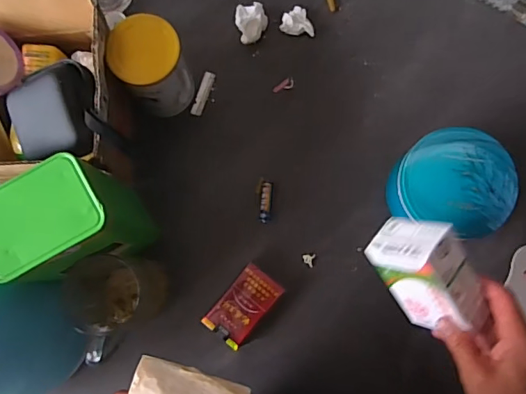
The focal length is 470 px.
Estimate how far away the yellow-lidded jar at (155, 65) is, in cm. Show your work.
Edge pixels: (132, 14), (166, 117)
Real span: about 12.1 cm
Apparent span = sqrt((166 - 132)^2 + (117 - 14)^2) = 108 px
Depth = focal length * real span / apparent span = 470 * 12.1 / 108 = 52.7 cm
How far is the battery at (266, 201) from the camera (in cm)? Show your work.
Edge pixels: (266, 180), (265, 223)
Real span: about 5.2 cm
Apparent span = sqrt((266 - 265)^2 + (223 - 180)^2) = 43 px
Depth = focal length * real span / apparent span = 470 * 5.2 / 43 = 56.8 cm
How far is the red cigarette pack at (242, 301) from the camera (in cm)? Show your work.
Edge pixels: (268, 275), (218, 334)
Real span: about 8.9 cm
Apparent span = sqrt((268 - 218)^2 + (334 - 275)^2) = 77 px
Depth = focal length * real span / apparent span = 470 * 8.9 / 77 = 54.3 cm
